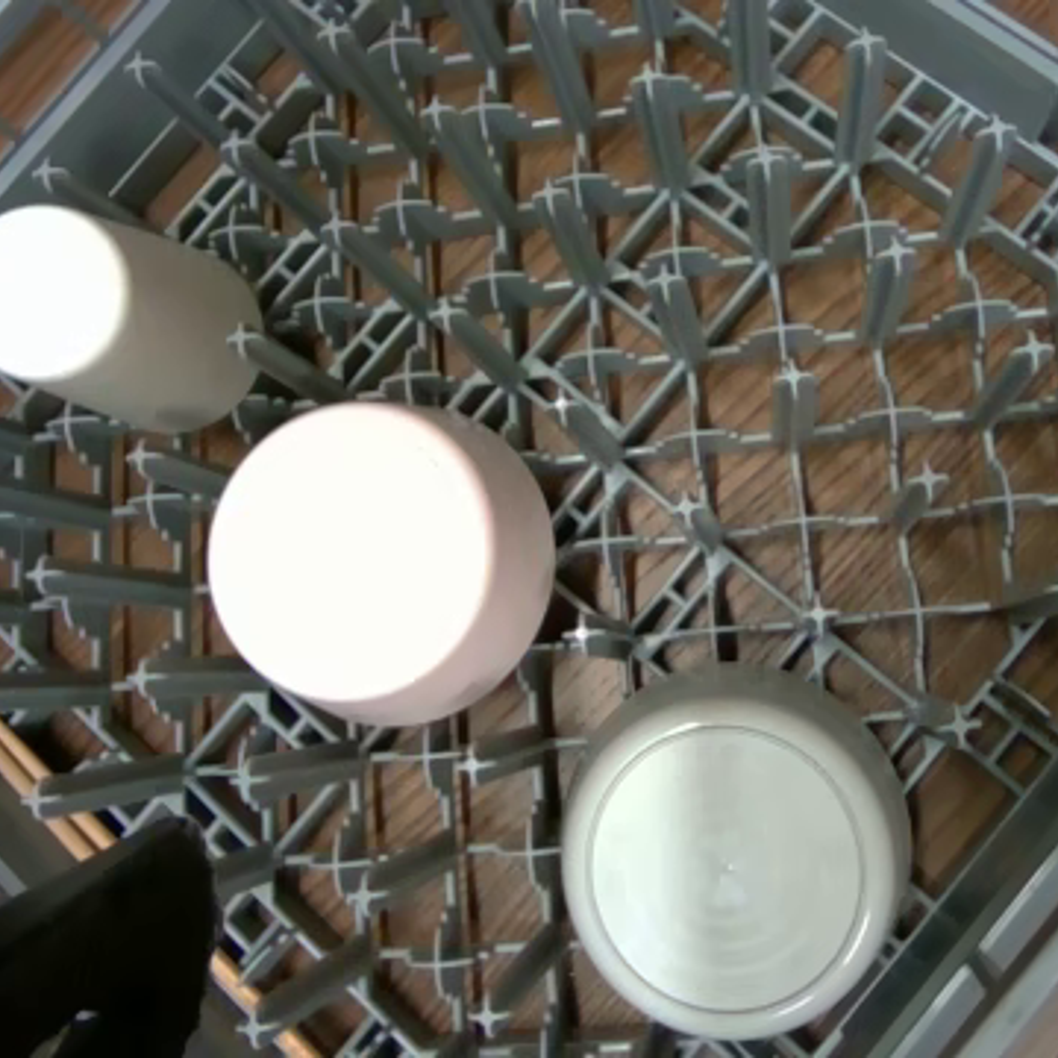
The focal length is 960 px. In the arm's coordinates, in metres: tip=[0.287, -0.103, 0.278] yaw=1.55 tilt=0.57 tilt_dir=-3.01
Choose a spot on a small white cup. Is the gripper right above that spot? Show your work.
Small white cup: at (101, 310)
Where the gripper would land: (729, 729)
Gap right in the image ~ -0.200 m
Gap up in the image ~ 0.130 m
Image right, in the arm's axes = (cos(yaw), sin(yaw)) = (cos(1.55), sin(1.55)) = (0.021, 1.000)
Image up, in the arm's axes = (-sin(yaw), cos(yaw)) = (-1.000, 0.021)
Move = gap right * image right + gap up * image up = -0.200 * (0.021, 1.000) + 0.130 * (-1.000, 0.021) = (-0.134, -0.197) m
New position = tip + move = (0.287, -0.103) + (-0.134, -0.197) = (0.153, -0.300) m
Length of the move = sqrt((-0.134)**2 + (-0.197)**2) = 0.238 m
Lined up (within 0.02 m)? 0.238 >= 0.02, so no
